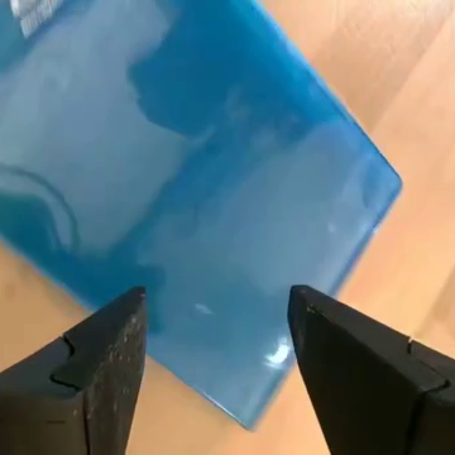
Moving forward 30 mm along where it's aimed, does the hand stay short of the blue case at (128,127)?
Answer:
Yep.
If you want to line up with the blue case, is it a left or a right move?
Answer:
left
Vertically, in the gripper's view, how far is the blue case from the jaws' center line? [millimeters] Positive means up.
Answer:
+39
